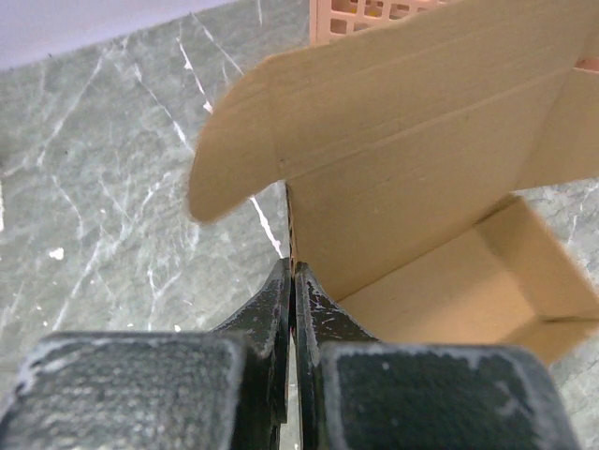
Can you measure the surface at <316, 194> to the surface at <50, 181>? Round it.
about 33 cm
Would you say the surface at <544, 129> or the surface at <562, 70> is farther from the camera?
the surface at <544, 129>
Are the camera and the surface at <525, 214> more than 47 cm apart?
no
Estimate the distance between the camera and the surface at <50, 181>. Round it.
about 36 cm
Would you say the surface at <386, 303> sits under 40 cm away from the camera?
yes
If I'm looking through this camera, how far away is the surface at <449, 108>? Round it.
about 16 cm
